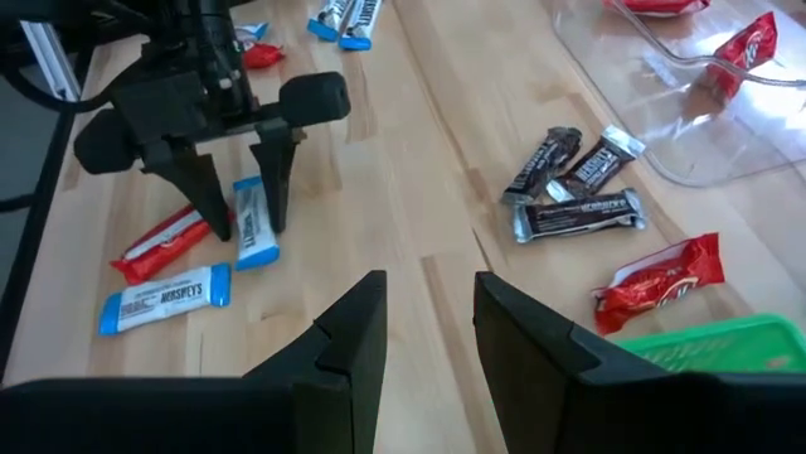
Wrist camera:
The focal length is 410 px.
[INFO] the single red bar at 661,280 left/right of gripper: Right
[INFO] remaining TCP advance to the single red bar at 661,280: 12 cm
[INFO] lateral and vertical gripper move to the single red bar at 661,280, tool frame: 14 cm right, 6 cm down
